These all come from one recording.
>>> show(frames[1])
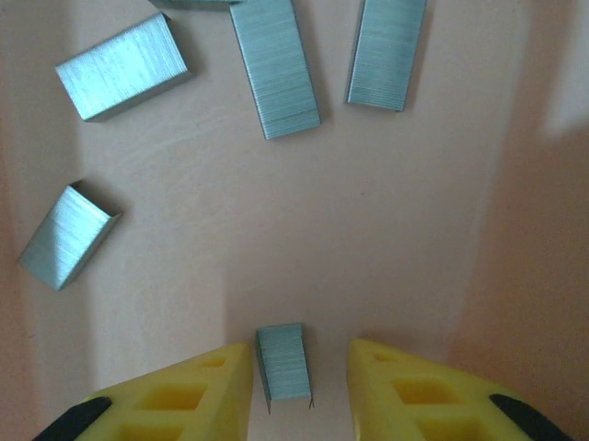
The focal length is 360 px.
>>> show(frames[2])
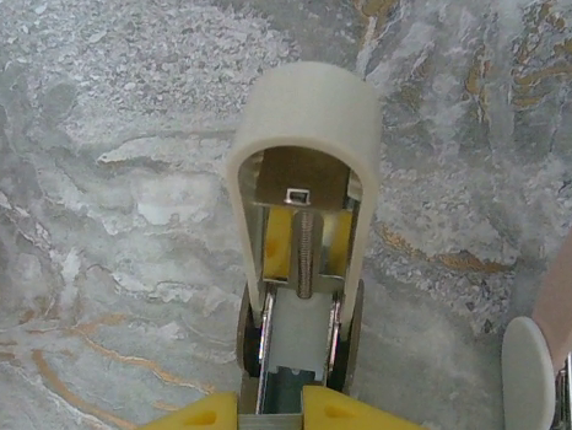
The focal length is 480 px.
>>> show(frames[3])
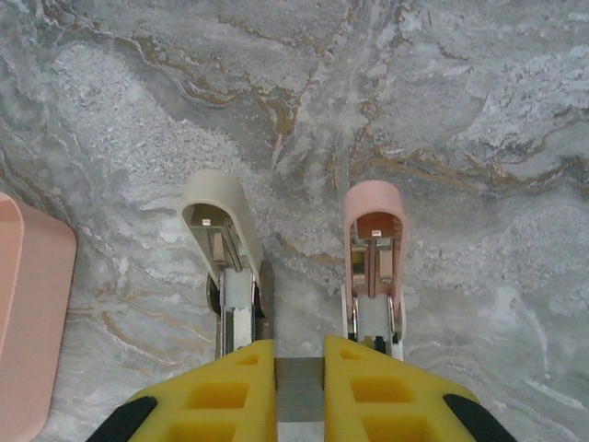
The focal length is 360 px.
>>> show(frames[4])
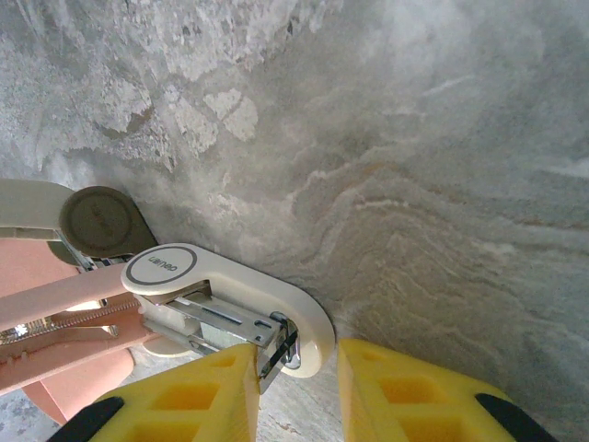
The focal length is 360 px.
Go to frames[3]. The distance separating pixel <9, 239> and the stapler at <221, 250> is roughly 5.9 in.
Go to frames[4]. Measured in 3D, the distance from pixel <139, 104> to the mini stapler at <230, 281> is 2.3 in.
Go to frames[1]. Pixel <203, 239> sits 3.5 in from the camera.
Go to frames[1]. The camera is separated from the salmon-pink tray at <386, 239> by 3.5 in.
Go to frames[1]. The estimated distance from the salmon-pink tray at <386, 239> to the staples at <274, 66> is 1.9 in.
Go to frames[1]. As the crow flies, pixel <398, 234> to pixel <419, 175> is 0.6 in.
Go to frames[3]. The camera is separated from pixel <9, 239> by 8.2 in.
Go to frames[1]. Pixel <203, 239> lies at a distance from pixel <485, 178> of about 2.7 in.
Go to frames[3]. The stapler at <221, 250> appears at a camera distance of 5.8 in.
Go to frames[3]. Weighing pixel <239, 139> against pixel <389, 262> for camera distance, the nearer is pixel <389, 262>.
